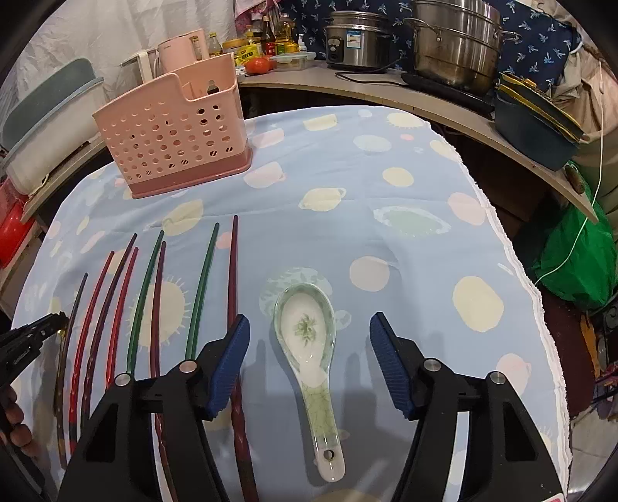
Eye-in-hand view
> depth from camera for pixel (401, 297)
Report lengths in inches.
Roughly 6.2in.
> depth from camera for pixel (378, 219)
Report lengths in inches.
Roughly 7.9in.
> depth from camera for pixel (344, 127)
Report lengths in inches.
Roughly 12.1in.
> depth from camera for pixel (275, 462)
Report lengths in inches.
Roughly 4.0in.
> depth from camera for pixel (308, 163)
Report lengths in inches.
Roughly 10.2in.
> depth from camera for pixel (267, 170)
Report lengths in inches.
Roughly 10.1in.
